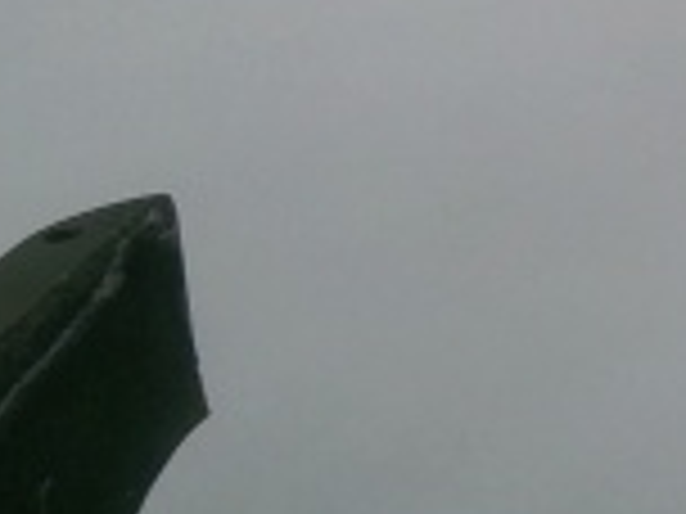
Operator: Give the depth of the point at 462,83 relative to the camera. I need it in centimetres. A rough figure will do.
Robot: About 32 cm from the camera.
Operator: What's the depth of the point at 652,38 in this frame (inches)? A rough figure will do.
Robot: 13 in, roughly.
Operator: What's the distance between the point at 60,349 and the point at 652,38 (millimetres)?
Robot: It comes to 305 mm.
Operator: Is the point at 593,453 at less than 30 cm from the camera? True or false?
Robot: true
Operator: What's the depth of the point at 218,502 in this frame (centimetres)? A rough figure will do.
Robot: I'd estimate 20 cm.
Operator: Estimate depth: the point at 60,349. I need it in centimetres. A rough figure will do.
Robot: It's 8 cm away.
